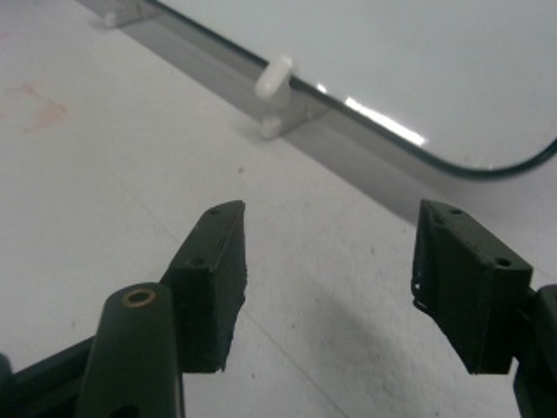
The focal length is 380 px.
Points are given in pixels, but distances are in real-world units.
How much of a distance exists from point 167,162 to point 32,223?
2.43 inches

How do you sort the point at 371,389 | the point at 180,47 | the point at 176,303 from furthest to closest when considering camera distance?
the point at 180,47, the point at 371,389, the point at 176,303

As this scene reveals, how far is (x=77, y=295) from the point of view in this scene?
14.2 centimetres

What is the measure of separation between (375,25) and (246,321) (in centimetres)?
13.2

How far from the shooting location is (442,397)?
0.12 metres

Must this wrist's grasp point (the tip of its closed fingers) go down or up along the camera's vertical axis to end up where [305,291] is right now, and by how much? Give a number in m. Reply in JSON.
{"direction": "down", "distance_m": 0.024}

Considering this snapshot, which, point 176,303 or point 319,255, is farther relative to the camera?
point 319,255

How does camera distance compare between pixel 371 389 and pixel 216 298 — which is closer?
pixel 216 298

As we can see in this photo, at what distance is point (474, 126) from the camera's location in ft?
0.45

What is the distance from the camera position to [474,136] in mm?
135

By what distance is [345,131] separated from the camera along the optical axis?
0.20 metres

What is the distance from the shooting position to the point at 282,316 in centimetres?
13.5

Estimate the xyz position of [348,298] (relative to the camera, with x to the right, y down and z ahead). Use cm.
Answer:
(2.6, 3.3, 13.8)

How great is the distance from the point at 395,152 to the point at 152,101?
0.14m

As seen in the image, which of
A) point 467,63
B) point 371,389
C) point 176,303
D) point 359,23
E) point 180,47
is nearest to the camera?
point 176,303

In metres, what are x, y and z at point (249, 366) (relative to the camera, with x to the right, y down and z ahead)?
(-0.009, 0.052, 0.124)

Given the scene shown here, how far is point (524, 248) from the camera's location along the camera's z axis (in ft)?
0.49

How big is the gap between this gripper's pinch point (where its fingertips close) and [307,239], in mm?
44

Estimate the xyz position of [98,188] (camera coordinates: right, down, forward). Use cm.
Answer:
(-8.1, -0.9, 17.5)

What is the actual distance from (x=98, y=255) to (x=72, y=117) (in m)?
0.10

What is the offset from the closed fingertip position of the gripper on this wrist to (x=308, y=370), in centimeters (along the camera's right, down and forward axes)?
(-0.4, 4.6, 1.1)

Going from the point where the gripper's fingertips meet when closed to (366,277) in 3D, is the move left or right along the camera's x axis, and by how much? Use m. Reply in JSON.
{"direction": "right", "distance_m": 0.019}

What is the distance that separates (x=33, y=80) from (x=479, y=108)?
243 mm

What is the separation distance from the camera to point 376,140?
19.5 cm

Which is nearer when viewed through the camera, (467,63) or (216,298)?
(216,298)

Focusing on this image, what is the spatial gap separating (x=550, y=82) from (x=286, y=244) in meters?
0.11

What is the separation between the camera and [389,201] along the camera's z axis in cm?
16.8
